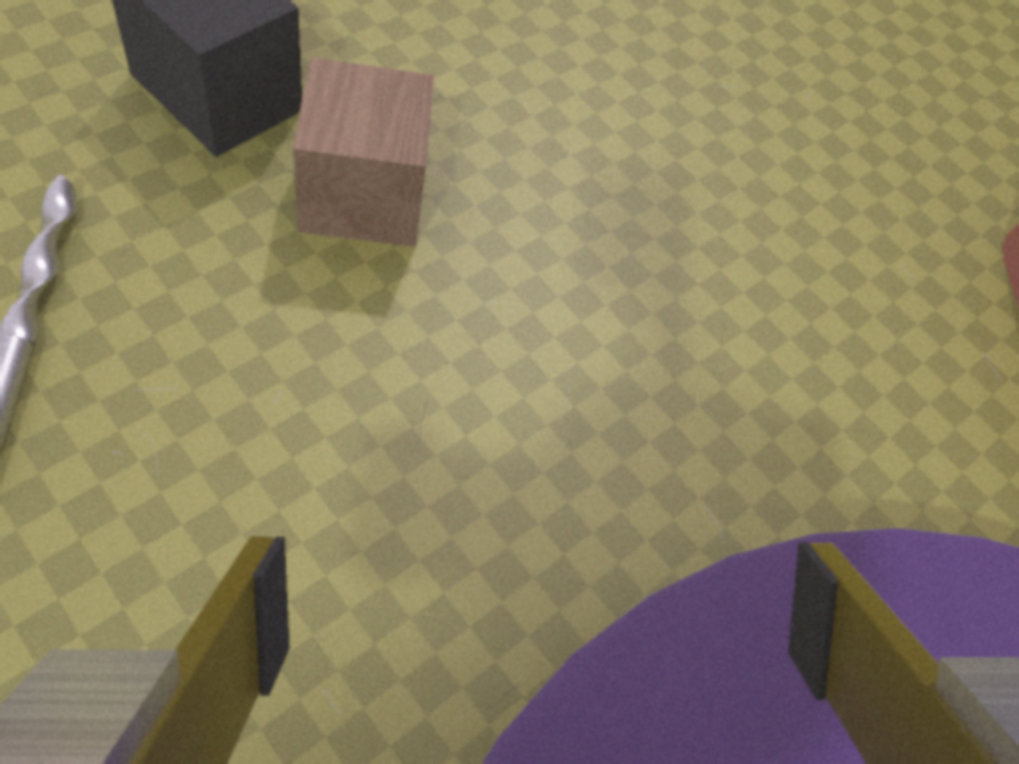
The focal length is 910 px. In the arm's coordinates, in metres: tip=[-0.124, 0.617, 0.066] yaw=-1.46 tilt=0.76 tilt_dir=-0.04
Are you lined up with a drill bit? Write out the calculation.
Drill bit: pixel (32, 284)
Going straight down, the gripper lands at: (477, 689)
Offset right in the image ~ -0.122 m
Offset up in the image ~ 0.098 m
Image right, in the arm's axes = (cos(yaw), sin(yaw)) = (cos(-1.46), sin(-1.46)) = (0.111, -0.994)
Image up, in the arm's axes = (-sin(yaw), cos(yaw)) = (0.994, 0.111)
Move = offset right * image right + offset up * image up = -0.122 * (0.111, -0.994) + 0.098 * (0.994, 0.111) = (0.084, 0.132) m
Goal = tip + move = (-0.124, 0.617) + (0.084, 0.132) = (-0.040, 0.749) m
Distance to move = sqrt(0.084**2 + 0.132**2) = 0.156 m
Lined up (within 0.02 m)? 0.156 >= 0.02, so no
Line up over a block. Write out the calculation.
Block: pixel (362, 152)
Going straight down, the gripper lands at: (477, 689)
Offset right in the image ~ -0.039 m
Offset up in the image ~ 0.132 m
Image right, in the arm's axes = (cos(yaw), sin(yaw)) = (cos(-1.46), sin(-1.46)) = (0.111, -0.994)
Image up, in the arm's axes = (-sin(yaw), cos(yaw)) = (0.994, 0.111)
Move = offset right * image right + offset up * image up = -0.039 * (0.111, -0.994) + 0.132 * (0.994, 0.111) = (0.127, 0.053) m
Goal = tip + move = (-0.124, 0.617) + (0.127, 0.053) = (0.003, 0.670) m
Distance to move = sqrt(0.127**2 + 0.053**2) = 0.138 m
Lined up before moving (within 0.02 m)? 0.138 >= 0.02, so no
